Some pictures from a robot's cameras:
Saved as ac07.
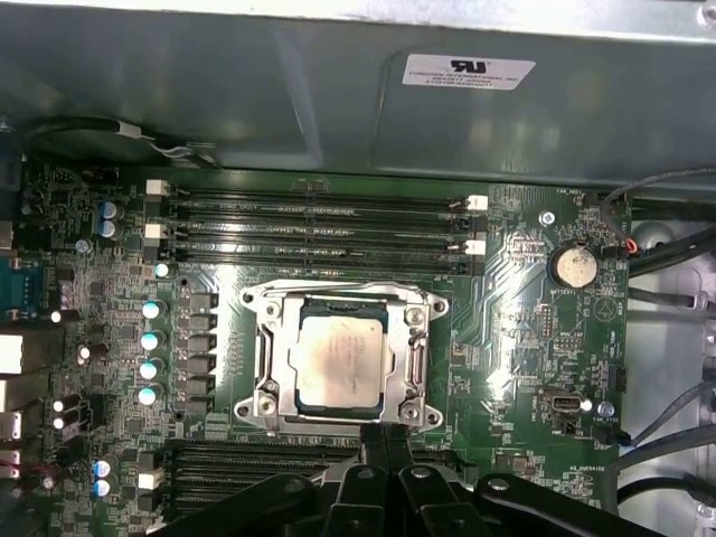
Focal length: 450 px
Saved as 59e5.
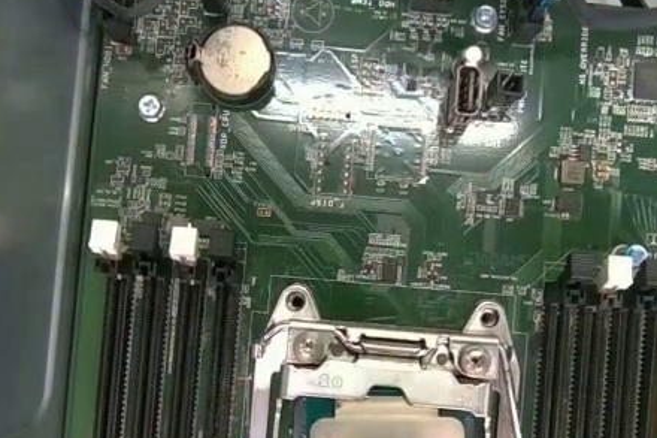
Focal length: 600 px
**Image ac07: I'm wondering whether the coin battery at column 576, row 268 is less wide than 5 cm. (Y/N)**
Y

